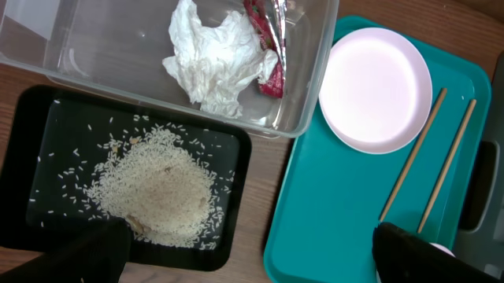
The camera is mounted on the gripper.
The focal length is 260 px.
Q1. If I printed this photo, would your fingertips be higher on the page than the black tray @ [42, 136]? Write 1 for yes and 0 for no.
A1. 0.

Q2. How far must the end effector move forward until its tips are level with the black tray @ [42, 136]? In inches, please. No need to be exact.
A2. It's 9 inches.

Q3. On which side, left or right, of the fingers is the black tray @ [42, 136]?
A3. Confirmed: left.

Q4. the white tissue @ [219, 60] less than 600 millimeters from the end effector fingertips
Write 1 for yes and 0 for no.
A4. 1

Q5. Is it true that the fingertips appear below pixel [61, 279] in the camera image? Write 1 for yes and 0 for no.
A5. 0.

